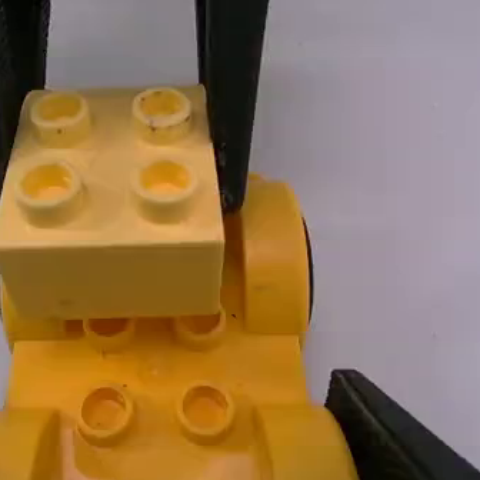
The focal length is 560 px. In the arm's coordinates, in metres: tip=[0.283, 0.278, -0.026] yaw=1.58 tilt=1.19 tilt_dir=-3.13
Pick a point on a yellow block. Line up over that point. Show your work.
Yellow block: at (107, 230)
Where the gripper would land: (162, 406)
Error right in the picture: about -0.006 m
Error up in the picture: about 0.011 m
Picture right, in the arm's axes = (cos(yaw), sin(yaw)) = (cos(1.58), sin(1.58)) = (-0.009, 1.000)
Picture up, in the arm's axes = (-sin(yaw), cos(yaw)) = (-1.000, -0.009)
Move = error right * picture right + error up * picture up = -0.006 * (-0.009, 1.000) + 0.011 * (-1.000, -0.009) = (-0.011, -0.006) m
Goal = tip + move = (0.283, 0.278) + (-0.011, -0.006) = (0.272, 0.272) m
Distance to move = sqrt((-0.011)^2 + (-0.006)^2) = 0.013 m
Lined up already (within 0.02 m)? 0.013 < 0.02, so yes
